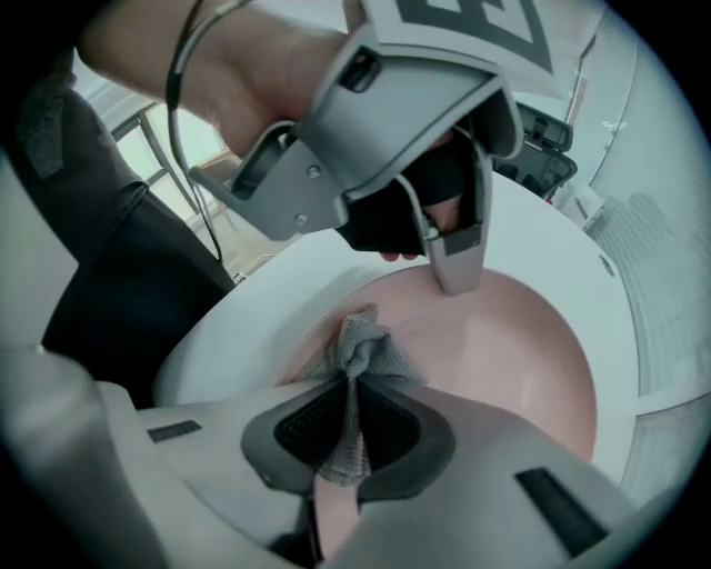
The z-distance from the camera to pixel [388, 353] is 10 centimetres.
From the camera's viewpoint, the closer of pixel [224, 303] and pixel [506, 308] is pixel [506, 308].
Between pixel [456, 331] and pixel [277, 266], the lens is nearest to pixel [456, 331].
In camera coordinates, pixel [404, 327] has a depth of 12 centimetres.
